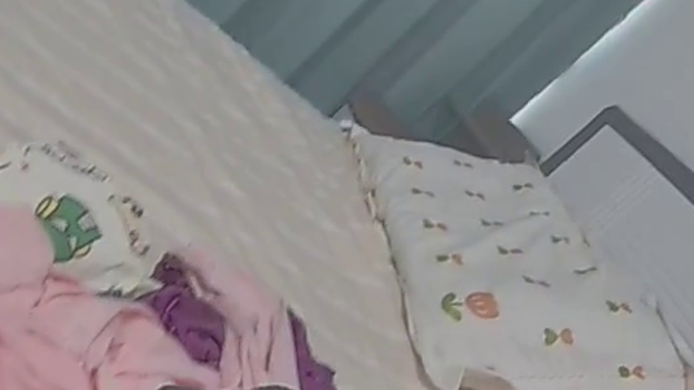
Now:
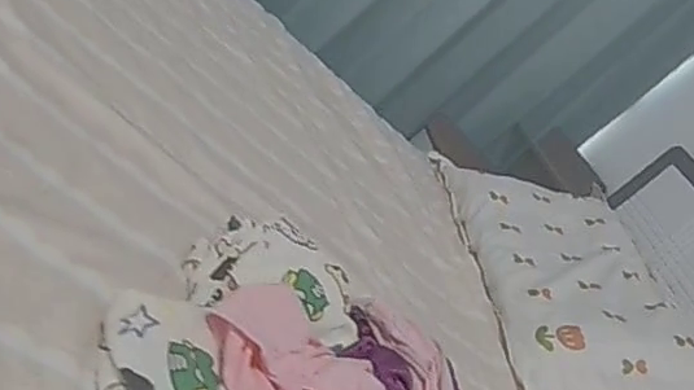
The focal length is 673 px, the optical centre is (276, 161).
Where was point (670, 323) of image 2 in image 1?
[602, 288]
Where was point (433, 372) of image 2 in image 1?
[262, 330]
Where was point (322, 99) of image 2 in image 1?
[205, 57]
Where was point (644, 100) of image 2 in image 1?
[580, 62]
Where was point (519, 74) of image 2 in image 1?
[444, 40]
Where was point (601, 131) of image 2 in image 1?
[536, 98]
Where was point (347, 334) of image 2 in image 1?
[131, 278]
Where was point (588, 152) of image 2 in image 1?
[522, 120]
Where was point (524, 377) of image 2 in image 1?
[425, 350]
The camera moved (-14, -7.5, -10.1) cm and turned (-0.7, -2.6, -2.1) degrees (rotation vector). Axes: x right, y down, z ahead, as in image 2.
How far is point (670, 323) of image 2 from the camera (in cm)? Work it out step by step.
Match in image 1: (602, 288)
Lens distortion: too large to triangulate
Estimated depth ≈ 101.9 cm
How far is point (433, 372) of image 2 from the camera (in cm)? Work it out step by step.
Match in image 1: (262, 330)
Lens distortion: too large to triangulate
Estimated depth ≈ 61.4 cm
